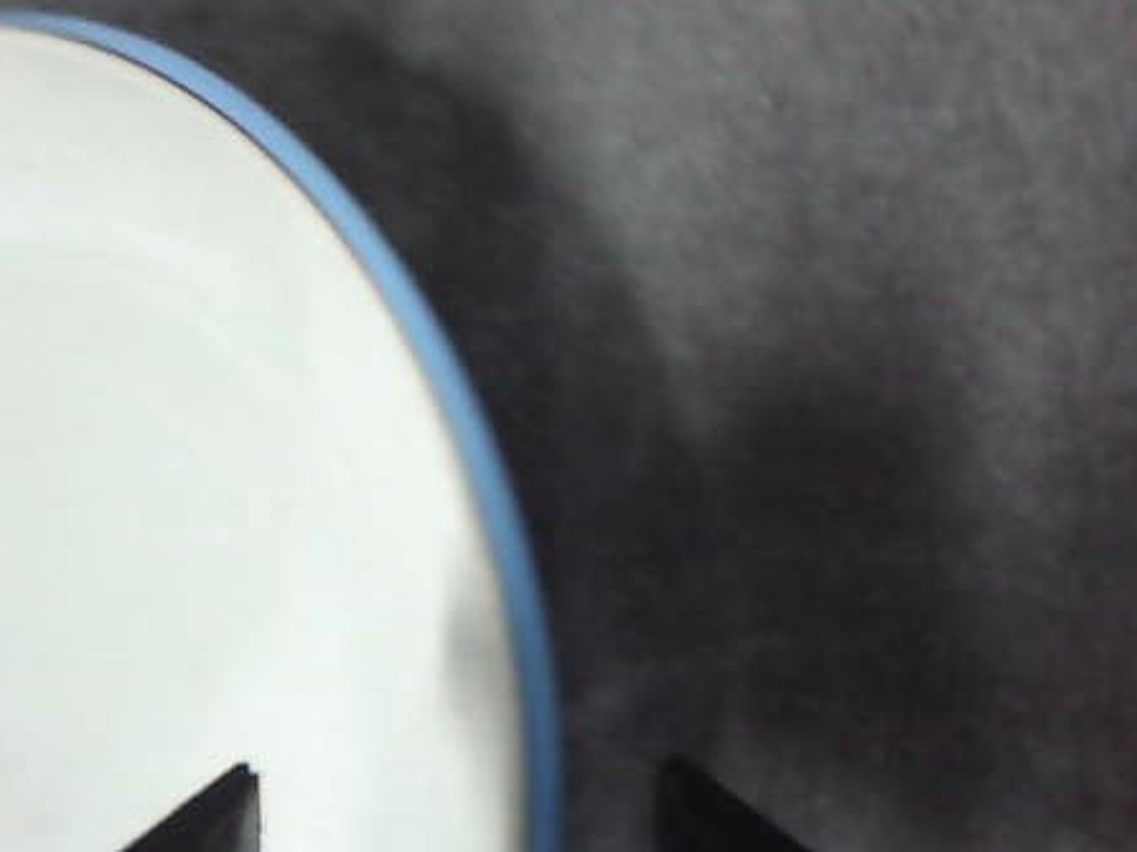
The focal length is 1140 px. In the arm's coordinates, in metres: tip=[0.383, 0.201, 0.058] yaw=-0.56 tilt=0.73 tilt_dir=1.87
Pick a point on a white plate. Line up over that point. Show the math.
White plate: at (62, 471)
Where the gripper would land: (523, 786)
Error right in the image: about -0.079 m
Error up in the image: about 0.041 m
Image right, in the arm's axes = (cos(yaw), sin(yaw)) = (cos(-0.56), sin(-0.56)) = (0.847, -0.531)
Image up, in the arm's axes = (-sin(yaw), cos(yaw)) = (0.531, 0.847)
Move = error right * image right + error up * image up = -0.079 * (0.847, -0.531) + 0.041 * (0.531, 0.847) = (-0.045, 0.077) m
New position = tip + move = (0.383, 0.201) + (-0.045, 0.077) = (0.338, 0.278) m
Length of the move = sqrt((-0.045)^2 + 0.077^2) = 0.089 m
Lined up before the move (within 0.02 m)? 0.089 >= 0.02, so no
